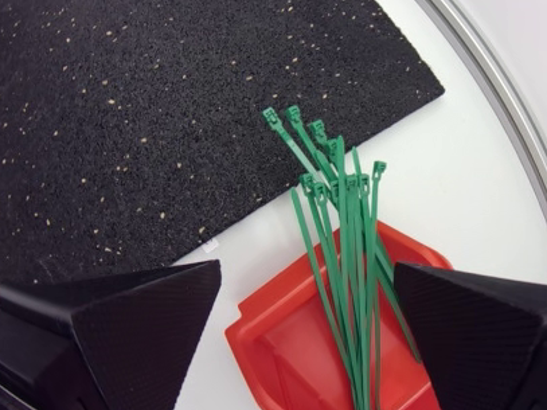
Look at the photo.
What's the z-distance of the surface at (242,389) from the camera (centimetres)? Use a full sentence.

The estimated depth of the surface at (242,389) from the camera is 26.4 centimetres.

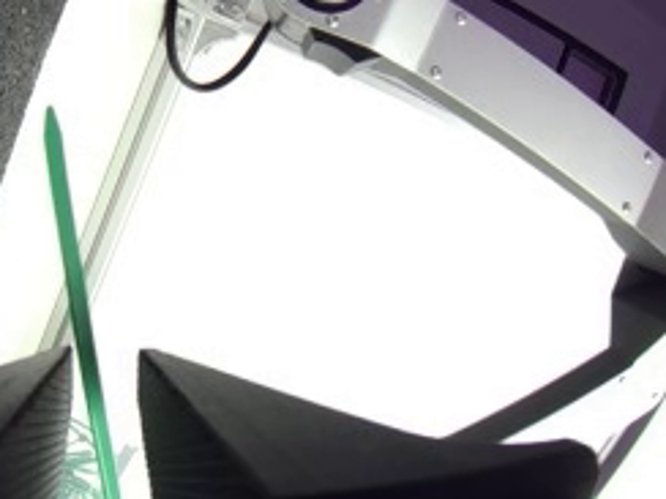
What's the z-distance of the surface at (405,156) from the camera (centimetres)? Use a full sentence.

The estimated depth of the surface at (405,156) from the camera is 72.1 centimetres.

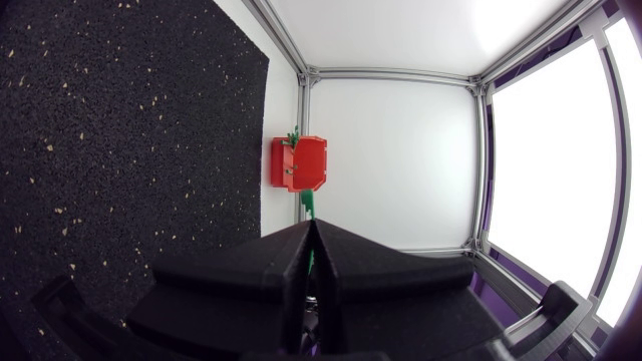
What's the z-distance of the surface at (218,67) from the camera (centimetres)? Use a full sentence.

The estimated depth of the surface at (218,67) from the camera is 32.4 centimetres.

